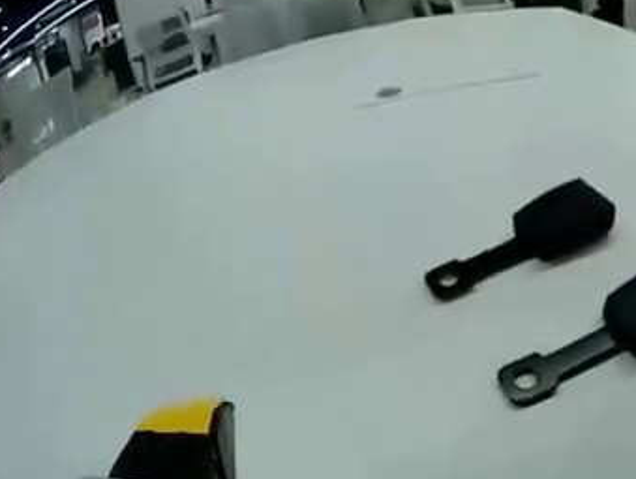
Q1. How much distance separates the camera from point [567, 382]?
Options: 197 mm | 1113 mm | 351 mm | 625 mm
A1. 197 mm

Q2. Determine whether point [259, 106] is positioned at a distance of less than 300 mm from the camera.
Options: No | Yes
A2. No

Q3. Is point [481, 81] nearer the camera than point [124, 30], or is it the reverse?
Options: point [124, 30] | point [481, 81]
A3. point [481, 81]

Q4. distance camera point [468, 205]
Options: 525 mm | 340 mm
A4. 340 mm

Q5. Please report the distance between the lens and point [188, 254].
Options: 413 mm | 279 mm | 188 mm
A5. 413 mm

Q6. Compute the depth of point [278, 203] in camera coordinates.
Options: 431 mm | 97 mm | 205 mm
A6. 431 mm

